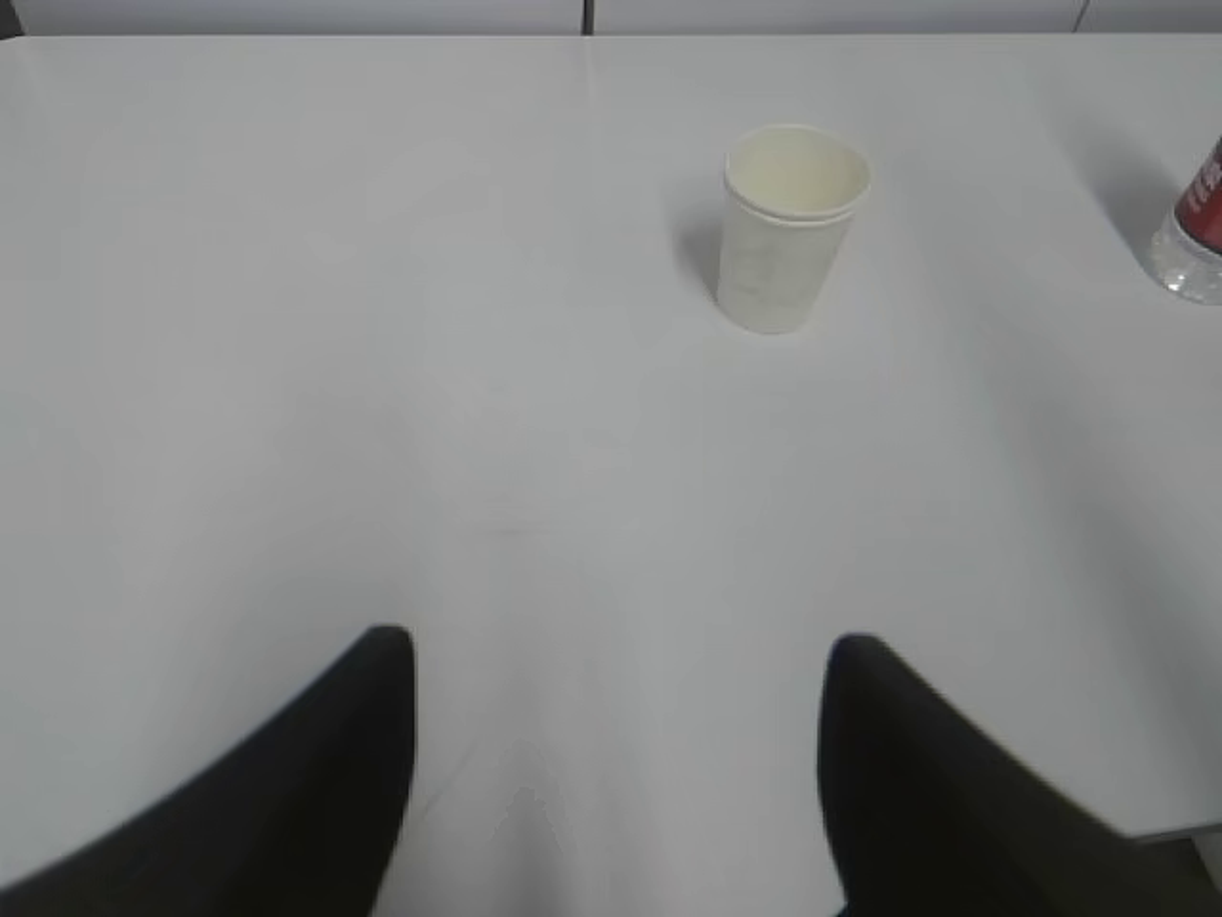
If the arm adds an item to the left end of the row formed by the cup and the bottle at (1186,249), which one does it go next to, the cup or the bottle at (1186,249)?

the cup

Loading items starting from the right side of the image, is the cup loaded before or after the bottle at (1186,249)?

after

